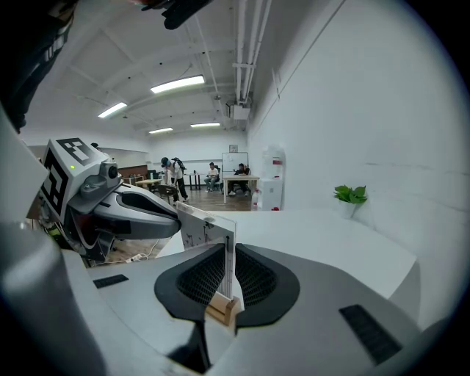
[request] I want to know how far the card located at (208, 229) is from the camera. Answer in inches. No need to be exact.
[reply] 4 inches
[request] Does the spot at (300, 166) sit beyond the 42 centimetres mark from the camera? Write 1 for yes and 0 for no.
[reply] 1
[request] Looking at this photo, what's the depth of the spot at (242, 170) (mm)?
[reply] 3642 millimetres
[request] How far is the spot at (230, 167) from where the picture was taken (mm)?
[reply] 4214 millimetres
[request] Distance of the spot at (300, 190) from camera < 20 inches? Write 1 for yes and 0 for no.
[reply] 0
